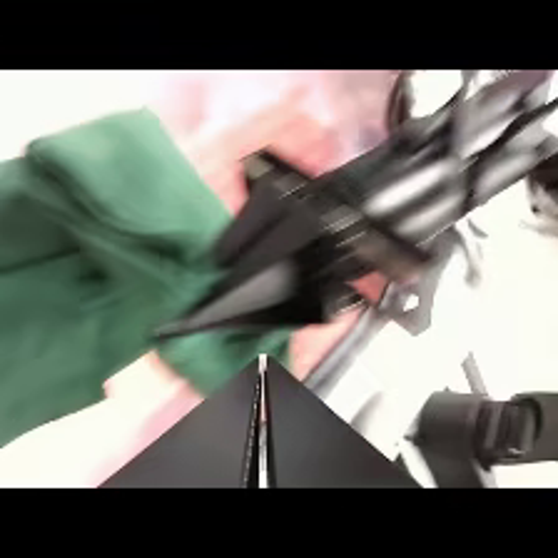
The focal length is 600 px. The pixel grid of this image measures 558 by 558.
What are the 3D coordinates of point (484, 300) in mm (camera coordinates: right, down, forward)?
(345, 18, 920)

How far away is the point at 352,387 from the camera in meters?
0.692

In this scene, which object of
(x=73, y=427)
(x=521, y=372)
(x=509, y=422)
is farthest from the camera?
(x=521, y=372)

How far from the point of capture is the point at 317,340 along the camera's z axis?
2.233ft

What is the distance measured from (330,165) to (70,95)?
1.061ft

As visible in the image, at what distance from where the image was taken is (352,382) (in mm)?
693

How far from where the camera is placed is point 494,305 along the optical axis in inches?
37.04

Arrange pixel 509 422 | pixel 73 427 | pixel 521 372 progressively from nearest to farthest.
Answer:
1. pixel 73 427
2. pixel 509 422
3. pixel 521 372

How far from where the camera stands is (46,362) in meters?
0.432

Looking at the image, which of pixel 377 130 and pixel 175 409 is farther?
pixel 377 130

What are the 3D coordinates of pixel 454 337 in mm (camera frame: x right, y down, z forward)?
(275, 69, 845)

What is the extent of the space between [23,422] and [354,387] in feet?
1.275

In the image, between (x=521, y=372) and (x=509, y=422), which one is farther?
(x=521, y=372)

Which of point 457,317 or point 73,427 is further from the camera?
point 457,317

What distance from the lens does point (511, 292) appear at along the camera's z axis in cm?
98.1

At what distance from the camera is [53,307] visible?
0.437 meters

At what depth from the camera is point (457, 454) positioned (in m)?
0.692

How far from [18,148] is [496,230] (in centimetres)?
70.3

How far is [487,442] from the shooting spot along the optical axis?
2.185ft

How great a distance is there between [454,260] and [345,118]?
0.292 meters

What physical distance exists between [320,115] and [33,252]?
1.255 ft

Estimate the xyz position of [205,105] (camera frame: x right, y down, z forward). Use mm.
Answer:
(-52, -173, 564)

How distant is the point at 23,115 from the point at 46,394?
0.676ft
